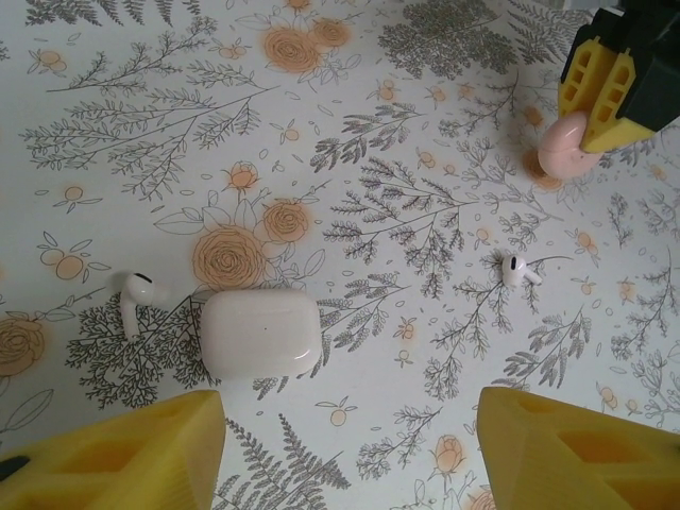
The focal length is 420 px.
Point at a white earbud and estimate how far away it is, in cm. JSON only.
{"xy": [140, 291], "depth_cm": 19.9}
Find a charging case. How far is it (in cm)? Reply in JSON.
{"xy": [258, 334], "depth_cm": 20.0}
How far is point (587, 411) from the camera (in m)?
0.073
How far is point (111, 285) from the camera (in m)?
0.208
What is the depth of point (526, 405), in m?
0.079
